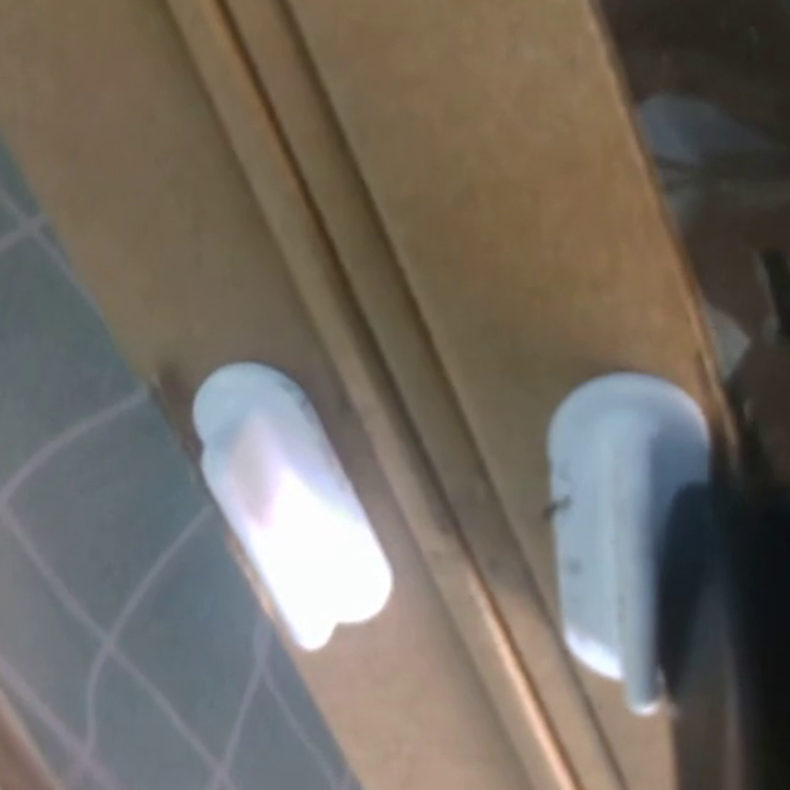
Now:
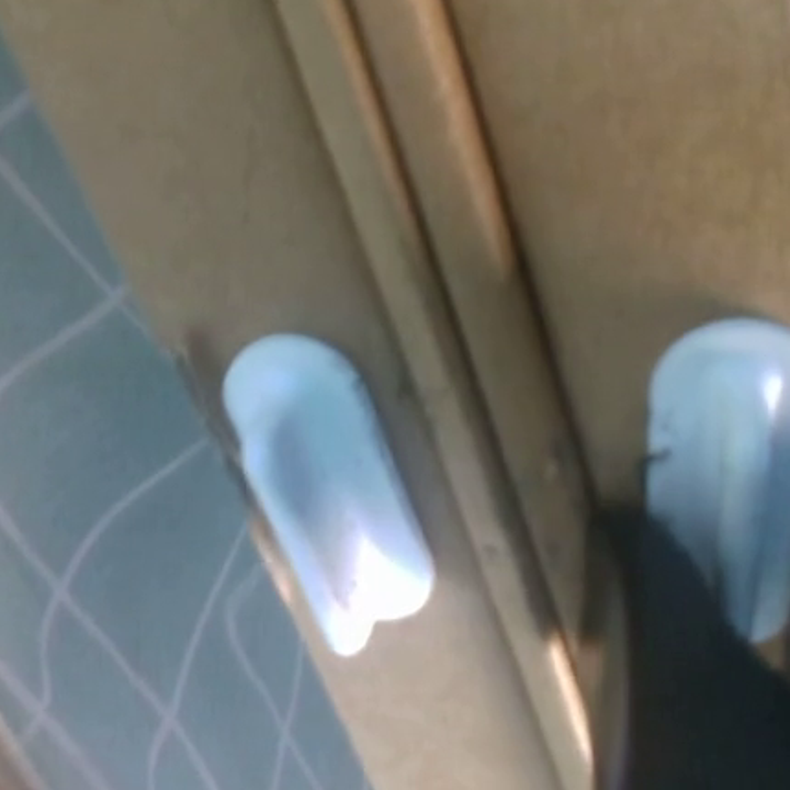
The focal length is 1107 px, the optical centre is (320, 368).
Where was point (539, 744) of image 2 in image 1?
[489, 706]
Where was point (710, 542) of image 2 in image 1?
moved
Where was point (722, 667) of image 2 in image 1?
on the gripper
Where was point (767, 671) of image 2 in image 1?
on the gripper
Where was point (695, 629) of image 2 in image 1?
on the gripper
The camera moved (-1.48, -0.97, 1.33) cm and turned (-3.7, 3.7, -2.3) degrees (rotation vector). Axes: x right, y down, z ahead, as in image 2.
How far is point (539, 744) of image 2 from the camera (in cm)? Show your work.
In image 1: (489, 706)
Lens distortion: small
Without the rotation = (489, 706) rotated by (3.7, -3.7, 2.3) degrees = (402, 632)
Shift in x = 402 - 539 = -137 px
Pixels from centre = 402 - 320 = 82 px
Depth = (focal length × move right - pixels from centre × move ahead) / shift = (1107 × (-1.48) - 82 × 1.33) / (-137) = (-1638.36 - 109.06) / (-137) = -1747.42 / (-137) = 12.8 cm
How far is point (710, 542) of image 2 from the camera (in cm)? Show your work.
In image 1: it moved, so can't triangulate
Depth ≈ 10.0 cm
